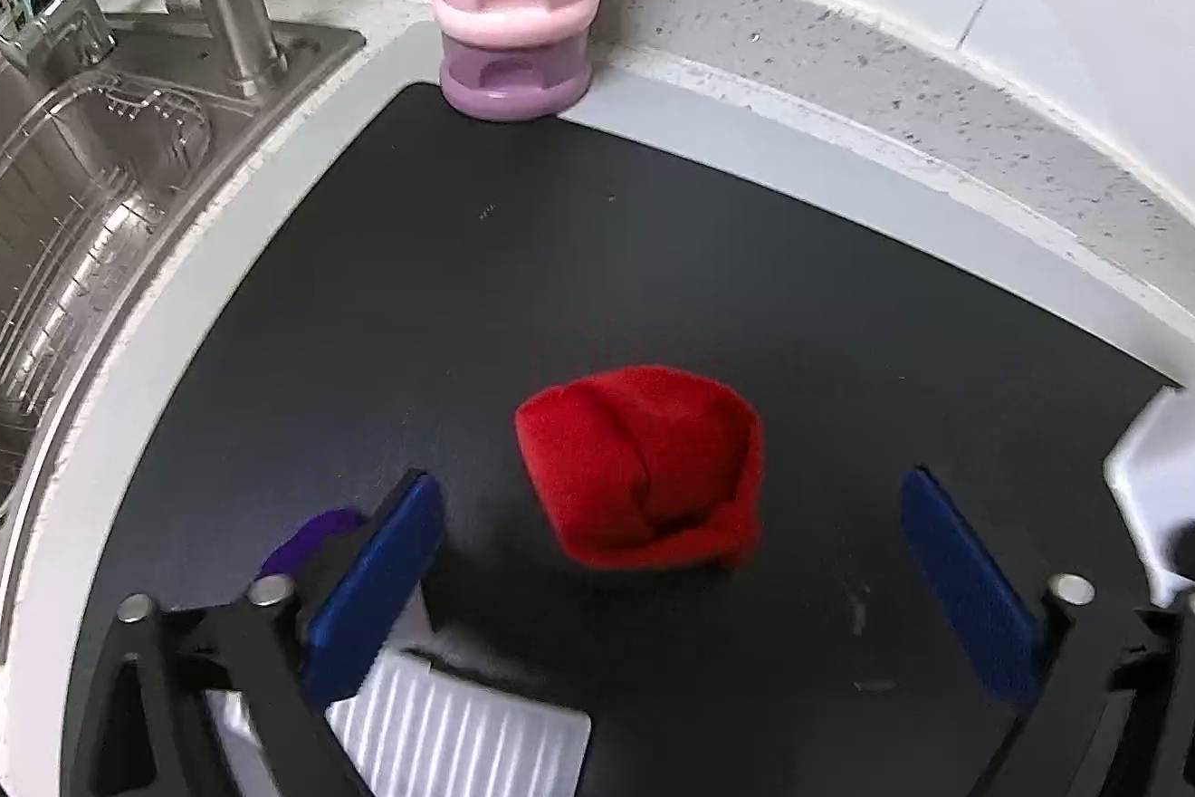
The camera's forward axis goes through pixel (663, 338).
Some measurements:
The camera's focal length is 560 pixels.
What is the position of the ribbed white lid in centimeters, measured from the camera along the axes x right, y down, z forward?
(-5.6, 12.0, 10.9)
